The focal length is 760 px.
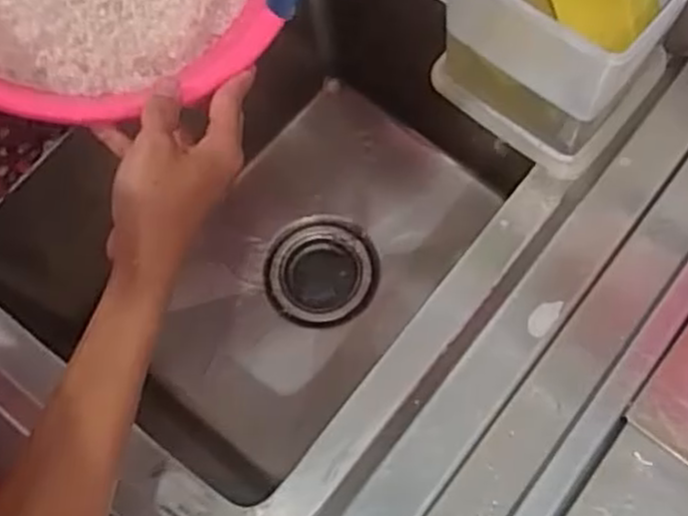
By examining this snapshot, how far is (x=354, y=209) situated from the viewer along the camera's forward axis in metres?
0.83

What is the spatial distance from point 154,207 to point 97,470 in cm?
14.0

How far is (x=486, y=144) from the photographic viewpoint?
0.84 metres

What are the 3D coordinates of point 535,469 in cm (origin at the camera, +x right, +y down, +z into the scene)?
(12.6, 13.8, 48.2)

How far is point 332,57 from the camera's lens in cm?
87.8

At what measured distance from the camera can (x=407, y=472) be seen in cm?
49.7

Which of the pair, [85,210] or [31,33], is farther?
[85,210]

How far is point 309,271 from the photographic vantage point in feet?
2.70

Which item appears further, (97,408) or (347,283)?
(347,283)

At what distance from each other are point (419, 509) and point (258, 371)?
327mm

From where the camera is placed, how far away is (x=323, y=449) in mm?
521

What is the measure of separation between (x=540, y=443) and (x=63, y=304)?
1.487 feet

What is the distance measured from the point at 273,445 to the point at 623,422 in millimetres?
363

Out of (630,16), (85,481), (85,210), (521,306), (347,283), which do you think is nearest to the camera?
(85,481)

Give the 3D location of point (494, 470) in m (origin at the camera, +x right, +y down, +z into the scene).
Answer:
(0.100, 0.139, 0.487)

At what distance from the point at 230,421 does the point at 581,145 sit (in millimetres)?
428

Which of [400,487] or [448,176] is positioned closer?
[400,487]

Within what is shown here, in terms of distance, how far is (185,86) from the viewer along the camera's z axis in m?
0.49

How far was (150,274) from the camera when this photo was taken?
422mm

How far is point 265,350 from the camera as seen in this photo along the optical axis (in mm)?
791

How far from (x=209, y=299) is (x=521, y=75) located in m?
0.44

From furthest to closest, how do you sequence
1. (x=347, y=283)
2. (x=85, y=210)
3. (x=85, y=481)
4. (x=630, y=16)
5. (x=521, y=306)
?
(x=347, y=283) → (x=85, y=210) → (x=521, y=306) → (x=630, y=16) → (x=85, y=481)

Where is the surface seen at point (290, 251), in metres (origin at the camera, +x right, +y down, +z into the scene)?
(-0.055, -0.008, 0.830)
